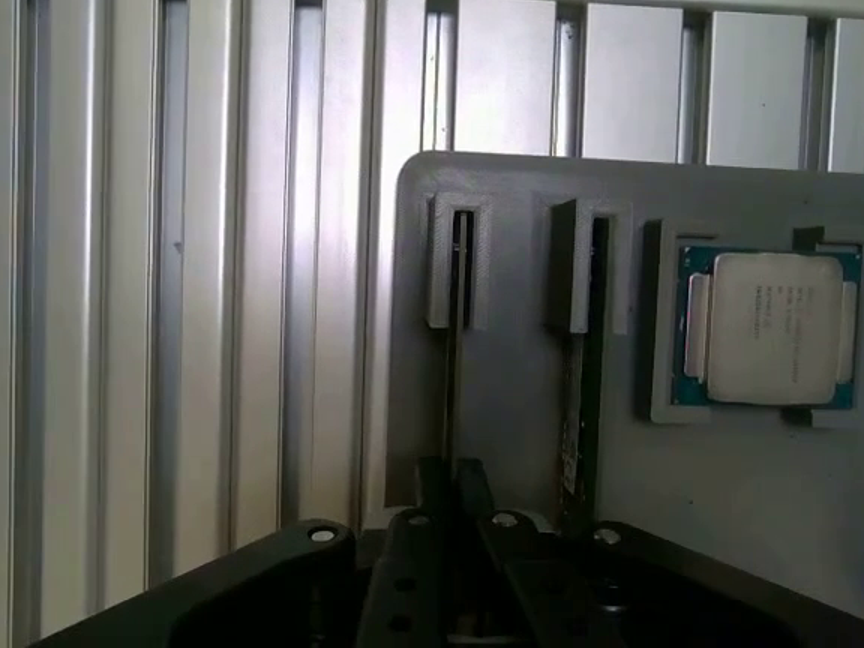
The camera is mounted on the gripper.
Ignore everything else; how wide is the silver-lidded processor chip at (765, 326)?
40 mm
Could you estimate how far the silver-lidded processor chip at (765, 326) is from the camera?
163 mm
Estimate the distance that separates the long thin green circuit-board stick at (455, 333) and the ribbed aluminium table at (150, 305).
93 mm
